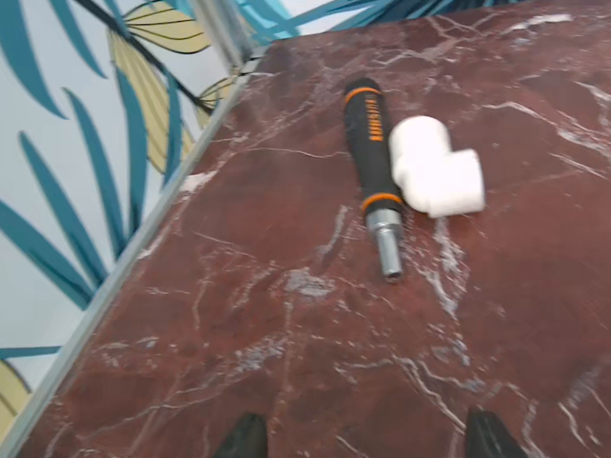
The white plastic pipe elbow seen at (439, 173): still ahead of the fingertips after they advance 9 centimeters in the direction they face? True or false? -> True.
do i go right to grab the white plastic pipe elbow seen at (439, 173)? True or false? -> True.
